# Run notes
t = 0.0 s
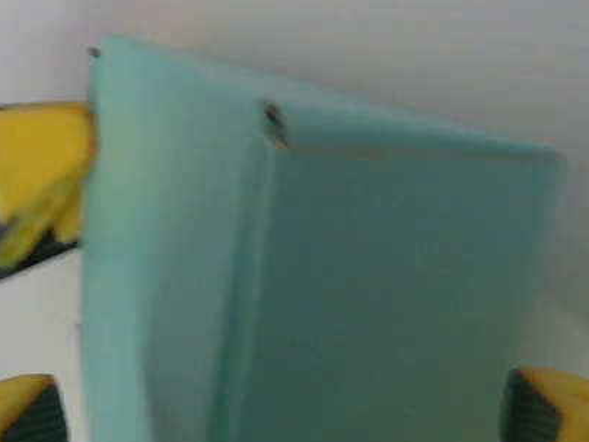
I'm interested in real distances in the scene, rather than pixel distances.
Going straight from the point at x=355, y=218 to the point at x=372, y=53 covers 8.3 cm.
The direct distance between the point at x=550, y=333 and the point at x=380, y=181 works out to 6.7 cm.
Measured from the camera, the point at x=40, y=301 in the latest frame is 37.1 cm away.
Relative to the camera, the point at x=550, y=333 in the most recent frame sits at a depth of 11.3 cm.
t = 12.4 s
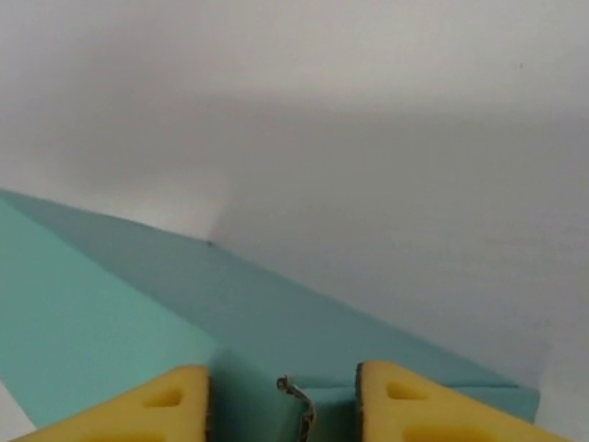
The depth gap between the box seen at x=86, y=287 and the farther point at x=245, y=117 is 12.6 cm.
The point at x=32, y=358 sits 14.0 cm from the camera.
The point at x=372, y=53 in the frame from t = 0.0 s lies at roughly 13.8 cm from the camera.
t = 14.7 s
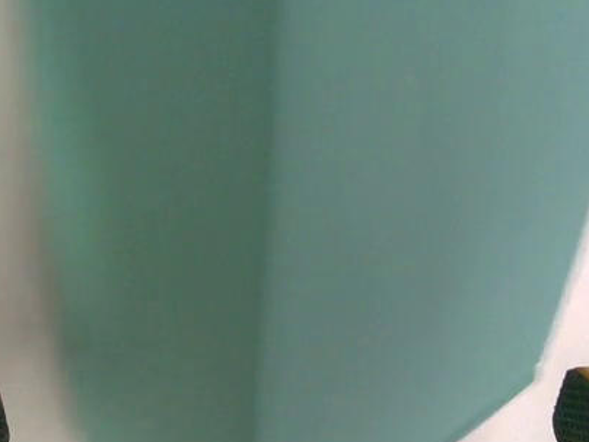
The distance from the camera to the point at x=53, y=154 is 9.5 cm.
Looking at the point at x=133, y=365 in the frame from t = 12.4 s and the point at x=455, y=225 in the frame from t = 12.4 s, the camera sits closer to the point at x=133, y=365 in the frame from t = 12.4 s.
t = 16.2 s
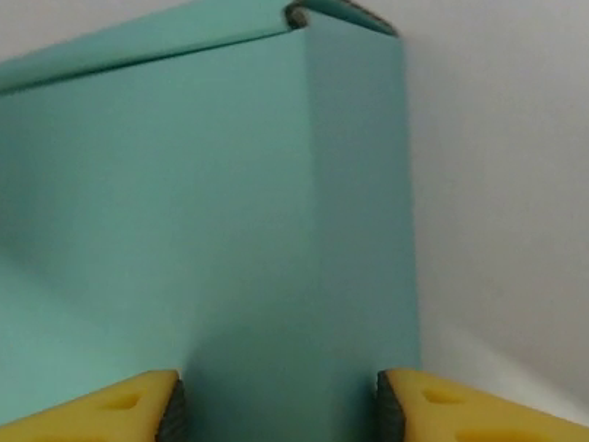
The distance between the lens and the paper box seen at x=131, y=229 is 10.0 cm.
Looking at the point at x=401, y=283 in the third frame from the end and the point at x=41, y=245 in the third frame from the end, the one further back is the point at x=401, y=283 in the third frame from the end.
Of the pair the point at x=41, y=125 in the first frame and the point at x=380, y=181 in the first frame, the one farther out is the point at x=41, y=125 in the first frame.
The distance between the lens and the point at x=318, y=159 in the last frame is 8.1 cm.
